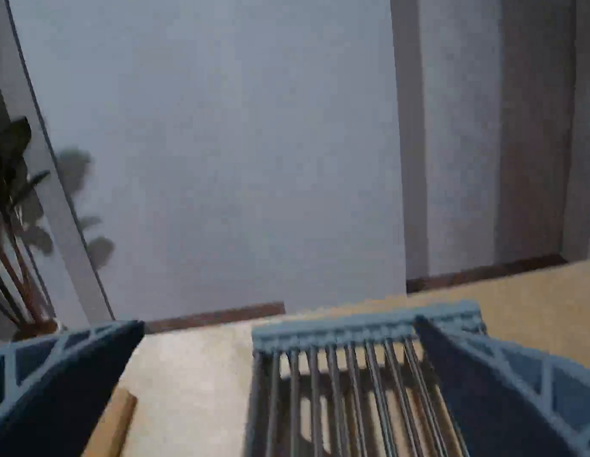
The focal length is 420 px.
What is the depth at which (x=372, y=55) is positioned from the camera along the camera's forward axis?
130.2 cm

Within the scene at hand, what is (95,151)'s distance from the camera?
154.6cm

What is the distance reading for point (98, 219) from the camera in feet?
5.459

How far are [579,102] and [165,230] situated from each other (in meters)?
1.758

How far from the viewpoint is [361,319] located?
0.386 metres

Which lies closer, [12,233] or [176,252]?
[12,233]

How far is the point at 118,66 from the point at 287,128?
2.174ft

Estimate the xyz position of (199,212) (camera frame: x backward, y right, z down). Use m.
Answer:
(-1.683, -0.386, -0.062)

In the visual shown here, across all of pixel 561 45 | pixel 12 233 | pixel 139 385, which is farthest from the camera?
pixel 561 45

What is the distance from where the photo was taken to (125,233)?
1.699m

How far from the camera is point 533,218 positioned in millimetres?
1807

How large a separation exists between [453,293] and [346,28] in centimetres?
101.8

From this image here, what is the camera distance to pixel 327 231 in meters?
1.557

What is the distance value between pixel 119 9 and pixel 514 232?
1.838m

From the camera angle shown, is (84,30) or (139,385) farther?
(84,30)

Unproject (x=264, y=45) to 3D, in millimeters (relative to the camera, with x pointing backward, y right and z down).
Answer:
(-1269, -95, -574)

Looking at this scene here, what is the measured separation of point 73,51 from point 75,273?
0.852 metres

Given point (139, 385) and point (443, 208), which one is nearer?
point (139, 385)

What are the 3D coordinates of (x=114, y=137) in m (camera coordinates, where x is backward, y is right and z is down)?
(-1.529, -0.688, -0.346)

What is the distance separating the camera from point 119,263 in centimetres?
175.6

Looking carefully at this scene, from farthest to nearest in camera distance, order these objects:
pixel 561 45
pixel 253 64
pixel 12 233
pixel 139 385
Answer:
pixel 561 45, pixel 12 233, pixel 253 64, pixel 139 385

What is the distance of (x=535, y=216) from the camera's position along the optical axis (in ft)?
5.919

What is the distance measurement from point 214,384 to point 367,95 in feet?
3.723
